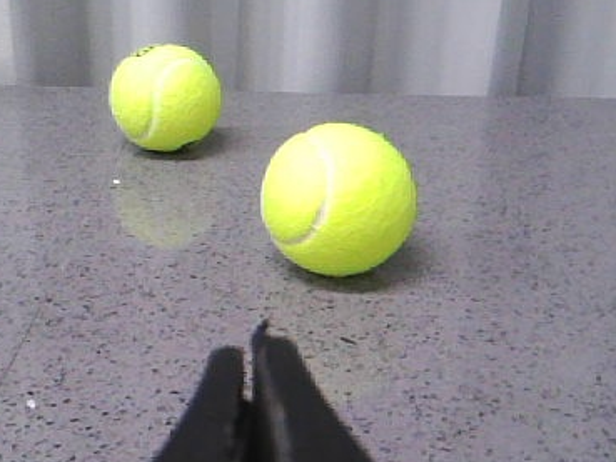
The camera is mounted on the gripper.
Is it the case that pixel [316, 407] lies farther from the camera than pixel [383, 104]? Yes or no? No
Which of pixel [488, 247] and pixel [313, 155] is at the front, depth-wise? pixel [313, 155]
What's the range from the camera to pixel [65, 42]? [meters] 0.647
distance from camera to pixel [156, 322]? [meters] 0.321
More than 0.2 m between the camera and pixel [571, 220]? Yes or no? Yes
